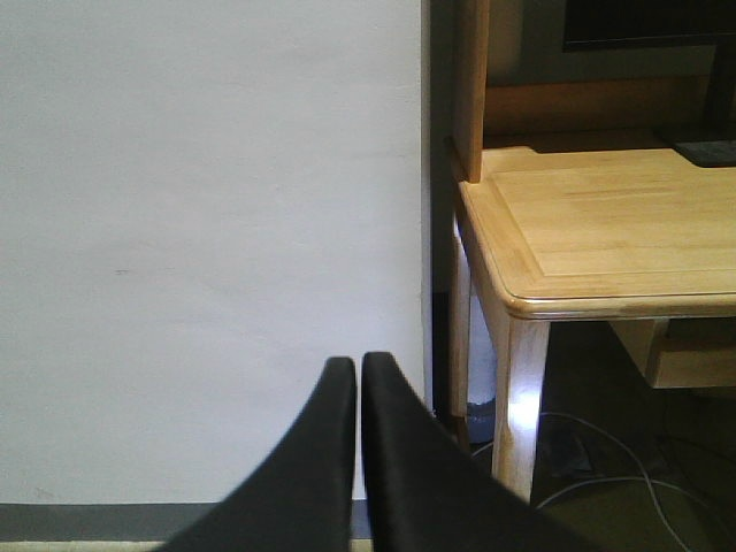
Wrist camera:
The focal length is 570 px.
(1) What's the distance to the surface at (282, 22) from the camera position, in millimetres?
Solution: 687 millimetres.
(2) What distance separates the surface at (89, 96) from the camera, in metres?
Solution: 0.736 metres.
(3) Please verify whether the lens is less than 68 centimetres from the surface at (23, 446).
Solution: No.
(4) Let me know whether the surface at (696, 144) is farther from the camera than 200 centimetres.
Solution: No.
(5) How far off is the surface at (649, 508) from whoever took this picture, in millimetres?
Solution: 1149 millimetres.
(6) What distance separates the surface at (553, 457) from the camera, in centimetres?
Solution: 127.2 centimetres.
